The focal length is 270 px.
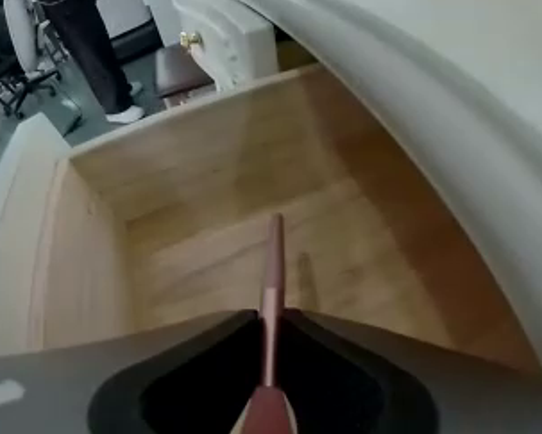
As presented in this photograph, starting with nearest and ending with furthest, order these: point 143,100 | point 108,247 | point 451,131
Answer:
1. point 451,131
2. point 108,247
3. point 143,100

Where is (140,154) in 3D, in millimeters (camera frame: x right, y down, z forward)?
(-82, -38, 157)

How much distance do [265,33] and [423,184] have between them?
0.536 feet

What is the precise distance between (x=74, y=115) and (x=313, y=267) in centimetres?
192.2

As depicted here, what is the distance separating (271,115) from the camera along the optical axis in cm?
16.6

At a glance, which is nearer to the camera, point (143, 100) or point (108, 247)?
point (108, 247)

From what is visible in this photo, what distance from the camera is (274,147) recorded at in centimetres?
18.4

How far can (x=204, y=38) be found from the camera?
0.299 meters

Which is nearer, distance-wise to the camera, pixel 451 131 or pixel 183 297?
pixel 451 131

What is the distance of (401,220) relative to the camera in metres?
0.175

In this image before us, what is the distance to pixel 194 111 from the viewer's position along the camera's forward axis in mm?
151

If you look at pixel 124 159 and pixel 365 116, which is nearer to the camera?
pixel 124 159

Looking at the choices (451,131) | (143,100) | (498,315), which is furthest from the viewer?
(143,100)

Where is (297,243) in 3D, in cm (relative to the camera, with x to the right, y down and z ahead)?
(1.8, 1.8, 18.0)

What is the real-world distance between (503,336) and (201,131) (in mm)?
224

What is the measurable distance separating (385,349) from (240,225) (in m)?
0.134

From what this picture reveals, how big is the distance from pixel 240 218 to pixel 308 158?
2.69 inches

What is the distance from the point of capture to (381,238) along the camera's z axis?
17.2cm

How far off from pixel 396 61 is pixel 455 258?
5.29 inches

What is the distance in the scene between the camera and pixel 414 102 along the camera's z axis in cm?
8.0

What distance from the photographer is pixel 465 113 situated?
0.065 metres

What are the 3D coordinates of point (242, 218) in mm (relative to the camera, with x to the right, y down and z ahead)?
(-21, 1, 193)

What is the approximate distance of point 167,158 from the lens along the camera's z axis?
0.164m
